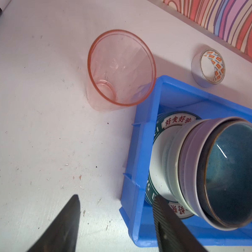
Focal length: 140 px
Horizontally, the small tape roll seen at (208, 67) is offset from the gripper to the right.
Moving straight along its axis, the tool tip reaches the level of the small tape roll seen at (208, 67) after 13.7 in.
